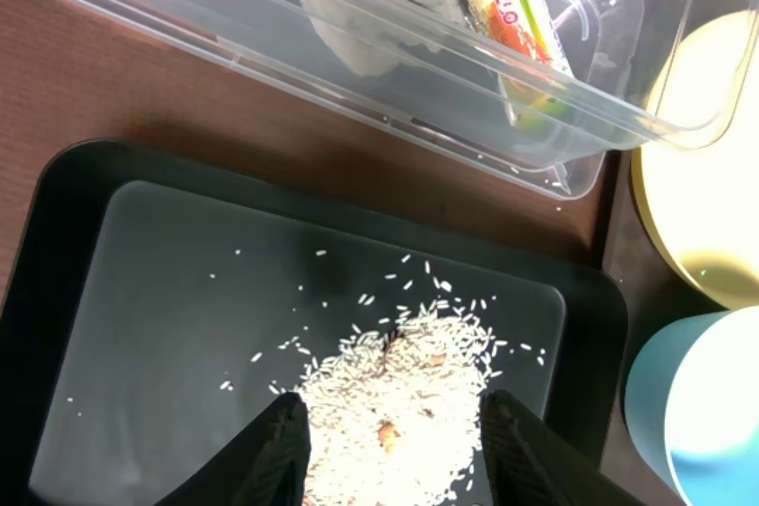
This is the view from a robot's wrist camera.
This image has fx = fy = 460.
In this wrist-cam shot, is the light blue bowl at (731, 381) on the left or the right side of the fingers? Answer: Right
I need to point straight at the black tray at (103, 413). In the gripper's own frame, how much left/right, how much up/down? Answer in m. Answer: Left 0.135 m, then down 0.090 m
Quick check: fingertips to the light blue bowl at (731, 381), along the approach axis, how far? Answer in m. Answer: Approx. 0.145 m
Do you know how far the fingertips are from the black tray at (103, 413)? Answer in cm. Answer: Approx. 18.4 cm
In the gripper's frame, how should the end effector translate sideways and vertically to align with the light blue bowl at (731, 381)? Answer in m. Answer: Right 0.211 m, then down 0.121 m
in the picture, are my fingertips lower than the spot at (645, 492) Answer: No
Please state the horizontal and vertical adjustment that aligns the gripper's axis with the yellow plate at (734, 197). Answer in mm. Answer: Right 218 mm, then down 21 mm
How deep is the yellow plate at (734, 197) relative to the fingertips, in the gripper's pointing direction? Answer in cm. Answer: Approx. 20.2 cm
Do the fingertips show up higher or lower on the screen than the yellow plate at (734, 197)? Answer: Lower
